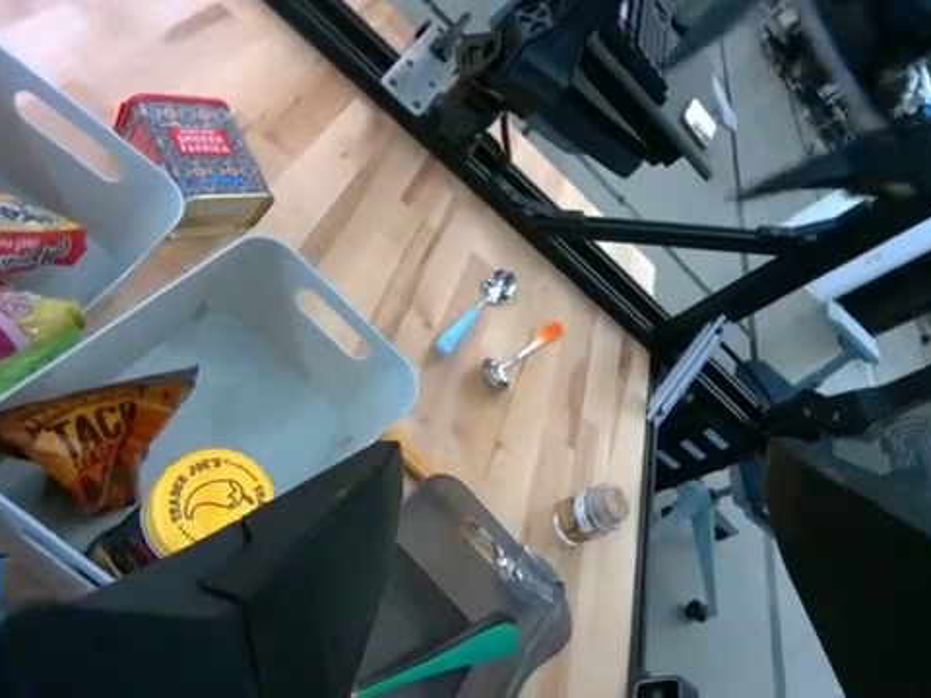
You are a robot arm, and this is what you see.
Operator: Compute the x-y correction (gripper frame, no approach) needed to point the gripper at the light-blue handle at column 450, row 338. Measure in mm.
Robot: You'd move 77 mm left and 114 mm down.
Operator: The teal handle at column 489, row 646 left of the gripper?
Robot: yep
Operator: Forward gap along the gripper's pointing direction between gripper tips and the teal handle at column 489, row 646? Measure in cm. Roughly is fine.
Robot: Looks like 22 cm.
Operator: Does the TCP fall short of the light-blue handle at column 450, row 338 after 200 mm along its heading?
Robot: yep
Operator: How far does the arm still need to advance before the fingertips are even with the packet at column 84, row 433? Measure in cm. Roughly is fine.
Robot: Approximately 14 cm.
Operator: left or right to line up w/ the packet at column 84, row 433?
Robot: Should be left.
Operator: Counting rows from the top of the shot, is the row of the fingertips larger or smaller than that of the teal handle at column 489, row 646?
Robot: The row number is smaller for the fingertips.
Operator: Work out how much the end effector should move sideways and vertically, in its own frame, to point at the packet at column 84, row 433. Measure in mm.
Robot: The gripper should go 199 mm left and 66 mm down.
